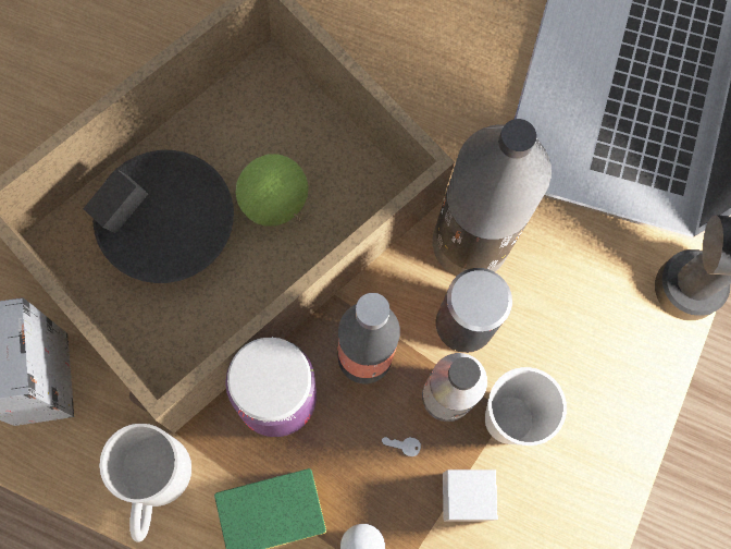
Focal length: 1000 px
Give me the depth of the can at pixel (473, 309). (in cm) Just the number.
100.5

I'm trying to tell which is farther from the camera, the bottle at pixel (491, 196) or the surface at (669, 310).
surface at (669, 310)

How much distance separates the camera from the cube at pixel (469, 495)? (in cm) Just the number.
102.7

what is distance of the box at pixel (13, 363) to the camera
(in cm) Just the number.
93.2

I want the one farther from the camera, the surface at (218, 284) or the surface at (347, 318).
surface at (218, 284)

